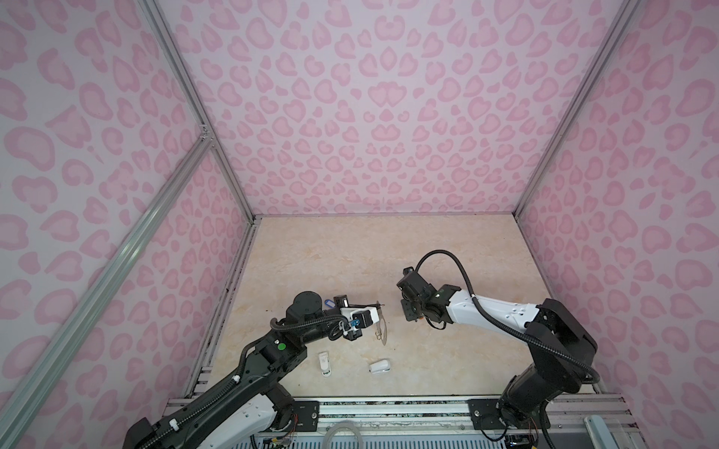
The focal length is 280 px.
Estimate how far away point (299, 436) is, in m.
0.724
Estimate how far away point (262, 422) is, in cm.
60.6
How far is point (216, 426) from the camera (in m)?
0.467
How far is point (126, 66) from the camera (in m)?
0.651
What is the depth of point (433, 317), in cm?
64.7
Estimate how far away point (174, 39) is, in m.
0.758
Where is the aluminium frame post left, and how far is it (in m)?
(170, 43), 0.740 m
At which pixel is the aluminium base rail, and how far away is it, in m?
(379, 415), 0.763 m
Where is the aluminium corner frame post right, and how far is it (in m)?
(628, 6), 0.692 m
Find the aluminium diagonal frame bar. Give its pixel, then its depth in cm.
(130, 240), 63.7 cm
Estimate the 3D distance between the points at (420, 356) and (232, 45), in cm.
104.6
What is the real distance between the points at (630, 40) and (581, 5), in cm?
15.8
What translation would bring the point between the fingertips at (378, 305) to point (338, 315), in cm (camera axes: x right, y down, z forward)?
-9.3, 0.7, -7.1
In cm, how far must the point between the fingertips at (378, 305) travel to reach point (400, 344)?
25.7
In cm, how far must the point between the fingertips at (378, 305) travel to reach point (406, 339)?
26.5
